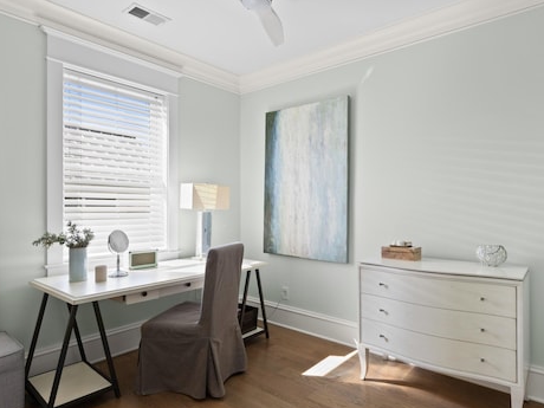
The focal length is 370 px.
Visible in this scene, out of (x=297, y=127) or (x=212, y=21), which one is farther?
(x=297, y=127)

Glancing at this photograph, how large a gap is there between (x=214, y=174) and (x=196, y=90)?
2.74 feet

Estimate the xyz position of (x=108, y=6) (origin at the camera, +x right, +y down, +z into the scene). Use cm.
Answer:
(-114, -138, 264)

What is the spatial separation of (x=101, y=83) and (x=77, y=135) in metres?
0.47

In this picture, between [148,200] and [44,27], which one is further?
[148,200]

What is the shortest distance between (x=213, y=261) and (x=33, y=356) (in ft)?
4.74

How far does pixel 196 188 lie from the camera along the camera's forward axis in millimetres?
3297

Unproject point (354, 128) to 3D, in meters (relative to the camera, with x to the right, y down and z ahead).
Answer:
(0.72, -0.66, 3.16)

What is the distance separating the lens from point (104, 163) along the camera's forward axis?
3017 millimetres

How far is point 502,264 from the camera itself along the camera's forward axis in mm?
2267

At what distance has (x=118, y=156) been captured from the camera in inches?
122

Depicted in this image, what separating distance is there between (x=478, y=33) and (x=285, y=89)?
5.74 ft

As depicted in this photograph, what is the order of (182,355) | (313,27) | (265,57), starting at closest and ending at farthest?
(182,355), (313,27), (265,57)

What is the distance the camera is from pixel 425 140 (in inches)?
107

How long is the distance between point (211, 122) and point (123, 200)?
3.95 feet

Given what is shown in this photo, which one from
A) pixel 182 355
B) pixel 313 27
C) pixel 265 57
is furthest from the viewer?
pixel 265 57

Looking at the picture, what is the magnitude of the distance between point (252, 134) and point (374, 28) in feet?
5.28

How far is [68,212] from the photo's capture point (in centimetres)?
281

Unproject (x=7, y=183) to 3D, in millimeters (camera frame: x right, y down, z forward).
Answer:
(-1737, -130, 2503)

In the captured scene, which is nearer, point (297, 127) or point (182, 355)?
point (182, 355)

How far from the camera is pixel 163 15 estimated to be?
2750mm

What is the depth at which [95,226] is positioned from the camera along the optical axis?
2.96 m

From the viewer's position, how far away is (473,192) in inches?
97.8
